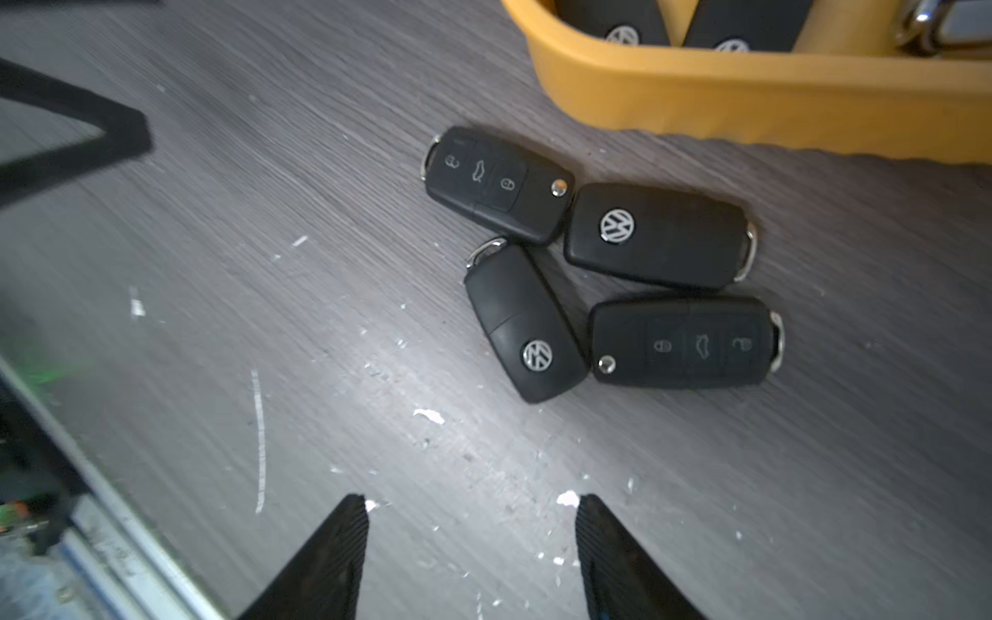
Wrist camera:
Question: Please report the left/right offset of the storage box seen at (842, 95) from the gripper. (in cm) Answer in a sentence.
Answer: It's 8.8 cm right.

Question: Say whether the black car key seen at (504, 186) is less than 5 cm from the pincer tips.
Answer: no

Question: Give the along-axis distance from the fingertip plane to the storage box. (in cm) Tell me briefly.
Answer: 3.7 cm.

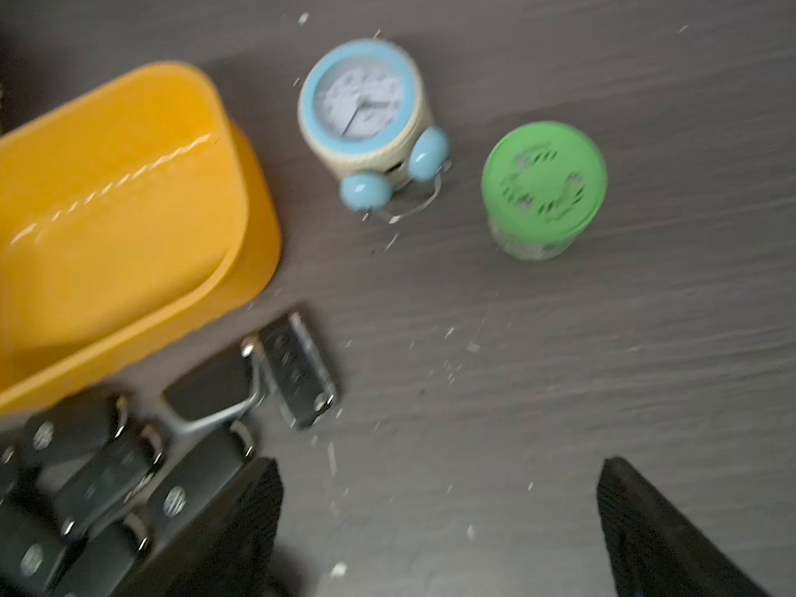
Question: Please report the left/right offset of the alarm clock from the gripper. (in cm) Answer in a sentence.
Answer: It's 5.4 cm left.

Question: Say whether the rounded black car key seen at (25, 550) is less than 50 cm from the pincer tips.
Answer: yes

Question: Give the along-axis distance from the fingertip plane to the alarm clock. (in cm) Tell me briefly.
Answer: 19.5 cm.

